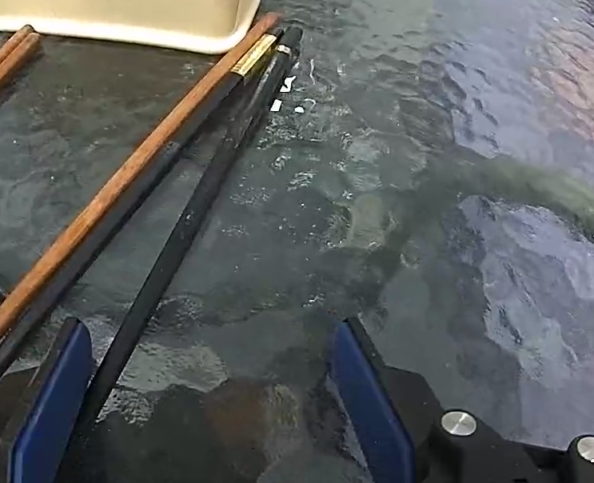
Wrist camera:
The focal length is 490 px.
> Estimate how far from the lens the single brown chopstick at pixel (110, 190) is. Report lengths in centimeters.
14.5 cm.
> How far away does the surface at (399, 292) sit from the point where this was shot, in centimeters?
14.9 cm.
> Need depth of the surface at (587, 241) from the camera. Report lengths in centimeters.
17.4 cm.
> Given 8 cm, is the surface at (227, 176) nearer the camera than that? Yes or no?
No.
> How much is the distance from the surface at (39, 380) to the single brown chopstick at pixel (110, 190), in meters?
0.077 m.
